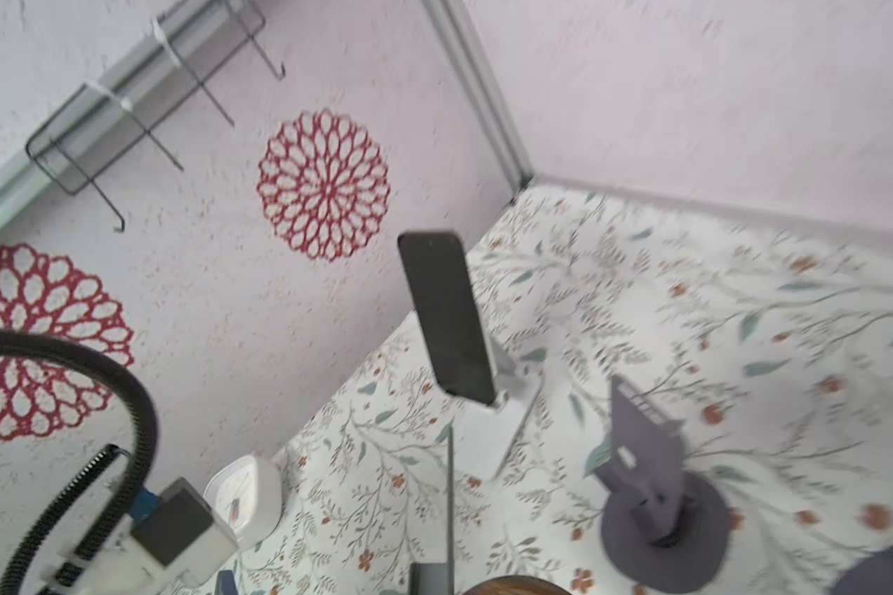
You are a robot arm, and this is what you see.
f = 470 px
Operator: How much does the phone at (429, 249) measure along its longest side, in cm? No need to be exact. Use a full sentence.
Robot: The estimated length of the phone at (429, 249) is 14 cm.
Operator: Camera distance of the phone at (429, 249), in cm? No need to be exact. Use a full sentence.
Robot: The z-distance from the camera to the phone at (429, 249) is 37 cm.
